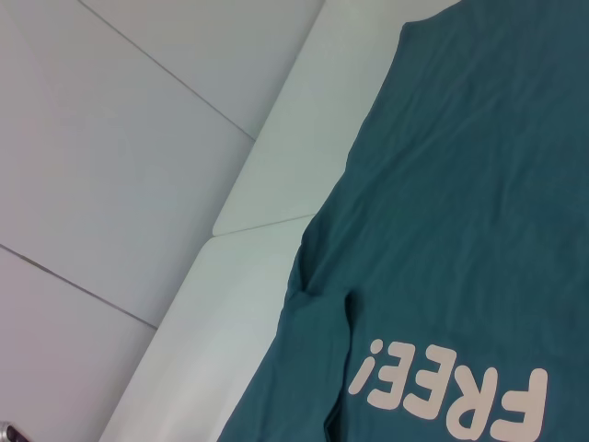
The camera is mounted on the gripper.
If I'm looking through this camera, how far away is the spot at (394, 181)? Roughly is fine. 59 centimetres
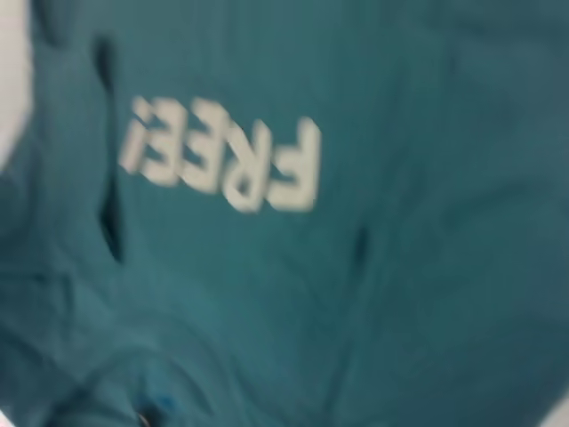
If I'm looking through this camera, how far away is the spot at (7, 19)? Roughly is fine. 50 centimetres
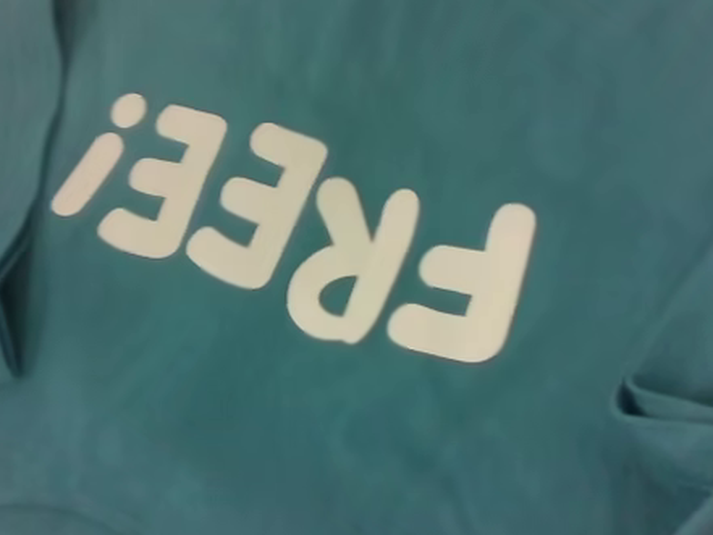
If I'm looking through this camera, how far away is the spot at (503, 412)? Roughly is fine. 26 centimetres
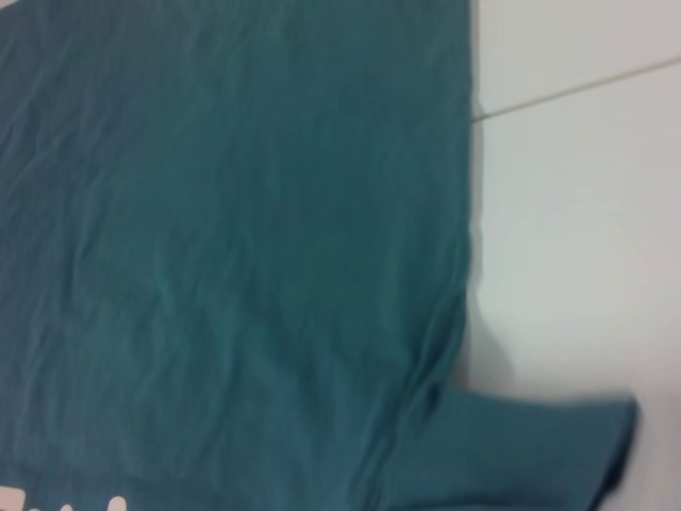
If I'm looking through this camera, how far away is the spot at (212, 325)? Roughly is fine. 35 centimetres
